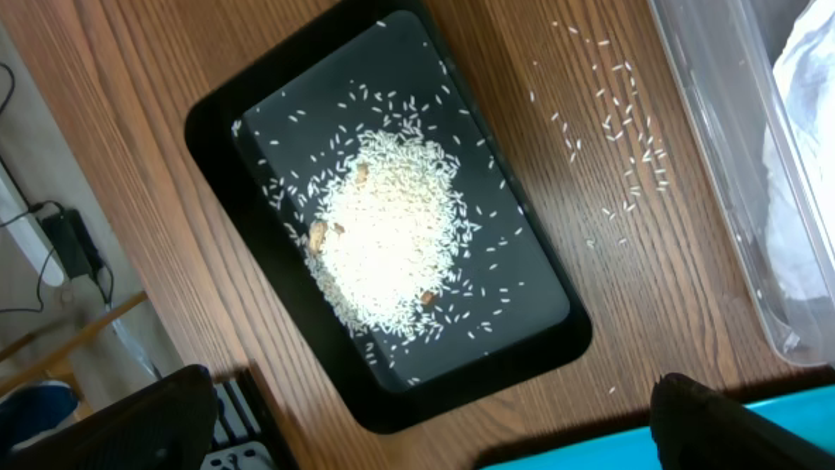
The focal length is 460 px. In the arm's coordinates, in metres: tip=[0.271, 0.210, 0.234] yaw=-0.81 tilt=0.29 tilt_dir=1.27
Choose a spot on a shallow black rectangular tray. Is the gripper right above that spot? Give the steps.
Shallow black rectangular tray: pixel (370, 45)
Where the gripper would land: (482, 209)
Gap right in the picture: about -0.081 m
Gap up in the picture: about 0.111 m
Picture right, in the arm's axes = (cos(yaw), sin(yaw)) = (cos(-0.81), sin(-0.81)) = (0.689, -0.724)
Picture up, in the arm's axes = (-sin(yaw), cos(yaw)) = (0.724, 0.689)
Move = gap right * picture right + gap up * picture up = -0.081 * (0.689, -0.724) + 0.111 * (0.724, 0.689) = (0.025, 0.135) m
New position = tip + move = (0.271, 0.210) + (0.025, 0.135) = (0.296, 0.345) m
Distance to move = sqrt(0.025^2 + 0.135^2) = 0.137 m
Lined up (within 0.02 m)? 0.137 >= 0.02, so no
